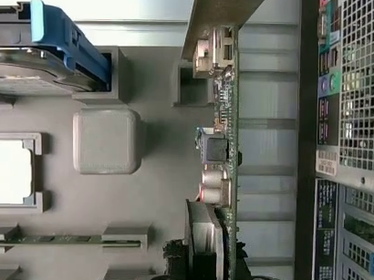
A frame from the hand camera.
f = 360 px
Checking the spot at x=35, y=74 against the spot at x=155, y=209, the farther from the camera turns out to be the spot at x=155, y=209.
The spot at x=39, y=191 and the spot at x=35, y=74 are 13.8 centimetres apart.
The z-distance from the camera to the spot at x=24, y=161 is 28.0 centimetres.
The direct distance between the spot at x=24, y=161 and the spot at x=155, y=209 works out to 11.2 centimetres.
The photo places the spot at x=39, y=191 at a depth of 28.9 centimetres.
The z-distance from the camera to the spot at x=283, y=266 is 30.7 centimetres.
